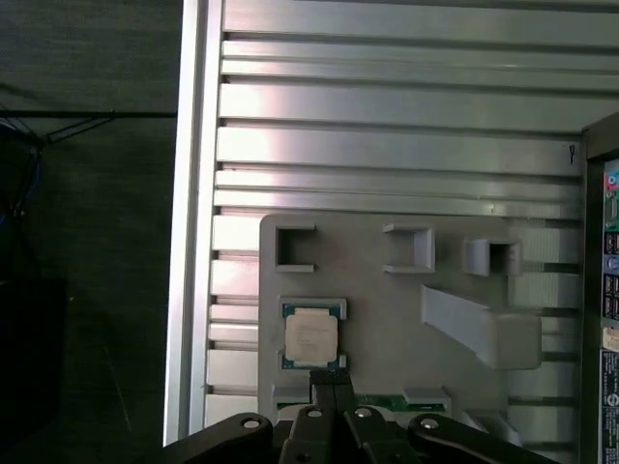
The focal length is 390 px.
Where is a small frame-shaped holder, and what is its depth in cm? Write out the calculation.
Pixel: (486, 256)
Endpoints: (462, 257), (521, 257)
Apparent size = 521 - 462 = 59 px
True size ≈ 4.7 cm
Distance = focal length · true size / apparent size = 390 · 4.7 / 59 = 31.1 cm
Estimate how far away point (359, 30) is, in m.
0.347
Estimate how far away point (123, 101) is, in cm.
121.0
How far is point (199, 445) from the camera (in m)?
0.094
